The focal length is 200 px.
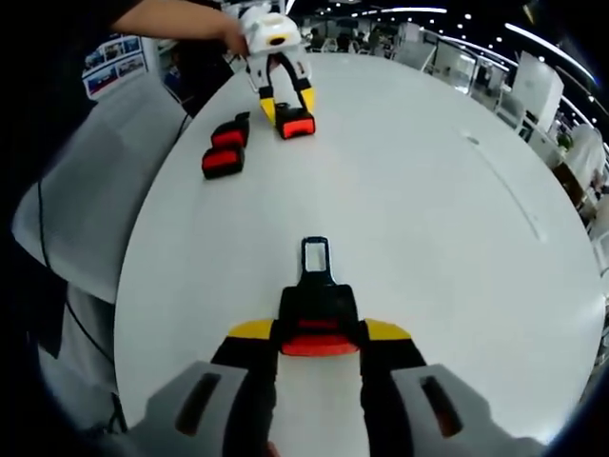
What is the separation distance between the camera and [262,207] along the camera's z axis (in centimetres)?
19.5

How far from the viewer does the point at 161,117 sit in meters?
0.28

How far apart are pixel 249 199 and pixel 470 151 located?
38.8 cm

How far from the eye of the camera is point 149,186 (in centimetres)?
25.6

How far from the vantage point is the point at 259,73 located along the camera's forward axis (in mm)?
230

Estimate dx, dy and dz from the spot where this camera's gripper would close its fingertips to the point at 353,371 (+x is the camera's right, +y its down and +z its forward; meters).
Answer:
(0.025, 0.034, -0.014)

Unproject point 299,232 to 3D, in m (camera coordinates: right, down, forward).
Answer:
(-0.010, 0.000, 0.176)

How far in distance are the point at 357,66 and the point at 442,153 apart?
2.641ft

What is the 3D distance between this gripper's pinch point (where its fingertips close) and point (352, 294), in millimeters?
31

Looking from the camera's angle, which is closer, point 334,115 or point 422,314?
point 422,314

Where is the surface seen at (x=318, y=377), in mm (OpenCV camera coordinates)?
(5, 98, 111)

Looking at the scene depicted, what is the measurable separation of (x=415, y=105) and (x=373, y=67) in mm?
615

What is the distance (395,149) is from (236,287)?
0.861 ft

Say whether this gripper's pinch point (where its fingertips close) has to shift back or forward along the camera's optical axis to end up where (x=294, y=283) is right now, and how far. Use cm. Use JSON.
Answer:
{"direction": "forward", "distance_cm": 2.5}

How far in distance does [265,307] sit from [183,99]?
1945 mm

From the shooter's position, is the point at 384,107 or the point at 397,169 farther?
the point at 384,107

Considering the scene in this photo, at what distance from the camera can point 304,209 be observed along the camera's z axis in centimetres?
19.1

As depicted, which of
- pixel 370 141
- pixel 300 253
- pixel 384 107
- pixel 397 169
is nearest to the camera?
pixel 300 253

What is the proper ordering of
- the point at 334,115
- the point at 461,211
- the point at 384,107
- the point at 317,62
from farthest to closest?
the point at 317,62, the point at 384,107, the point at 334,115, the point at 461,211

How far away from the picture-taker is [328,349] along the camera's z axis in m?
0.10

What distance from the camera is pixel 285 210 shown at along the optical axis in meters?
0.19

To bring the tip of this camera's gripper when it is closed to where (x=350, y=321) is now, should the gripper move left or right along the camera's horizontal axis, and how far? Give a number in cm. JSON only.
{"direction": "right", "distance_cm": 2.0}

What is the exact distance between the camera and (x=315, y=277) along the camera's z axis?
0.14 meters

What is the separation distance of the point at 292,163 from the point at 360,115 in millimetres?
190

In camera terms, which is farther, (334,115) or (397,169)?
(334,115)

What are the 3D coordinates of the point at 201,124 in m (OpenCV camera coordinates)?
(-0.236, -0.233, 0.339)

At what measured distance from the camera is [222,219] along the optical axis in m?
0.19
